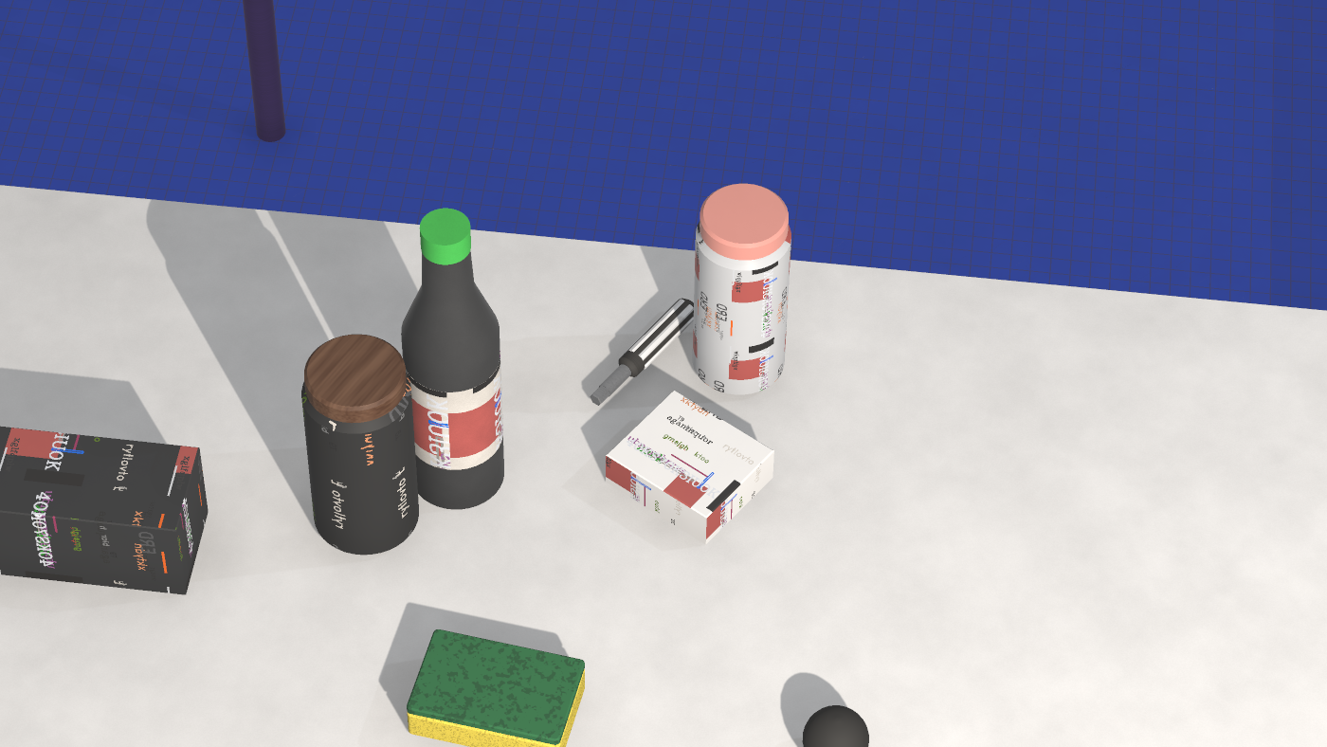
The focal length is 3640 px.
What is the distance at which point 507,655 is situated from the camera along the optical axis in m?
2.198

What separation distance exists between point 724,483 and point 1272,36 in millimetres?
1460

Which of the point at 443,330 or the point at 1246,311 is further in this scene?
the point at 1246,311

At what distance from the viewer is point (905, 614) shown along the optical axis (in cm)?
225.6

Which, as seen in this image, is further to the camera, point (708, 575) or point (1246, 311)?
point (1246, 311)

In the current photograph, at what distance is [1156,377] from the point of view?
238.4 cm

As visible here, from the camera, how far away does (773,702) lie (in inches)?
87.07

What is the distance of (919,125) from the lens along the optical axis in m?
3.489

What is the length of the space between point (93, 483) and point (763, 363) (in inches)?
17.14

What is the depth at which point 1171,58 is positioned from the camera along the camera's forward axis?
11.654 feet

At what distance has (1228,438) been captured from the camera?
2.351 meters

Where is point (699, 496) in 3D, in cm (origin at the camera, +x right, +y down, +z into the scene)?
(2.2, 7.7, 227.9)

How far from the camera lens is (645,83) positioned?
138.64 inches

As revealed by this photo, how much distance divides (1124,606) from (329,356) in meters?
0.516

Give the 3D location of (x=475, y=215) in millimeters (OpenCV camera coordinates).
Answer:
(-176, -148, 3406)

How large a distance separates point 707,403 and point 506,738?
30.4 centimetres

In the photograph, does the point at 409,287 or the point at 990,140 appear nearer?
the point at 409,287
